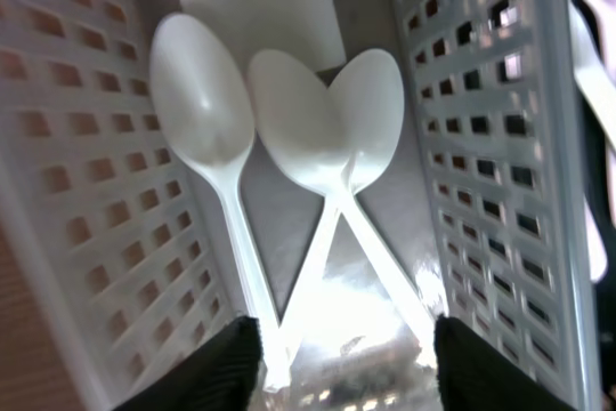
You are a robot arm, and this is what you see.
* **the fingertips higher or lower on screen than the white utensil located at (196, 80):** lower
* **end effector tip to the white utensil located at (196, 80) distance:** 0.114 metres
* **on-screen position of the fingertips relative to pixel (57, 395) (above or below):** above
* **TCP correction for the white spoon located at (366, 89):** right 0.011 metres / up 0.047 metres
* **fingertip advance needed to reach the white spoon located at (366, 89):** 0.099 metres
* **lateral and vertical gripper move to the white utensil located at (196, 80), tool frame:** left 0.057 metres / up 0.053 metres
